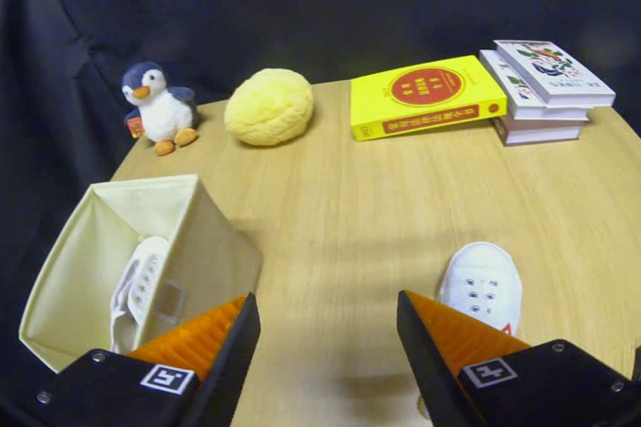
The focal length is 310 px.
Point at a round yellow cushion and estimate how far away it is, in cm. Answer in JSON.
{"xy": [268, 106], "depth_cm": 51.5}
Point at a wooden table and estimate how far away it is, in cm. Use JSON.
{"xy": [370, 198], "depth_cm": 44.3}
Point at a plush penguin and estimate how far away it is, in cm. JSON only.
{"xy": [159, 106], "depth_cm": 59.7}
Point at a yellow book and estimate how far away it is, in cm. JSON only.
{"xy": [425, 95], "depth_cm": 51.3}
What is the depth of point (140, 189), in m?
0.31
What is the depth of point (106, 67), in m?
0.81
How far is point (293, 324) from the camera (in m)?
0.32
